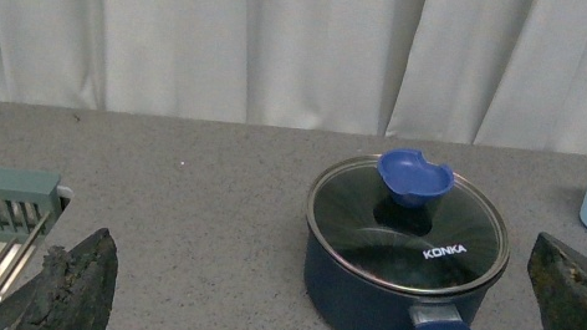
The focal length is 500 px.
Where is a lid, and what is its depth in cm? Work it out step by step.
Position in the image: (440, 248)
Edge pixels: (308, 205), (508, 250)
Size in the image = √((508 - 308)² + (250 - 205)²) = 205 px
Physical size ≈ 16.6 cm
Depth = focal length · physical size / size in the image = 500 · 16.6 / 205 = 40.5 cm
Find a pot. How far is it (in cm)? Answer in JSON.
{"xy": [371, 208], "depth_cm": 43.8}
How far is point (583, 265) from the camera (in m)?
0.085
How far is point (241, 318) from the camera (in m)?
0.431
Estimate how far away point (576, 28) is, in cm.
58.7
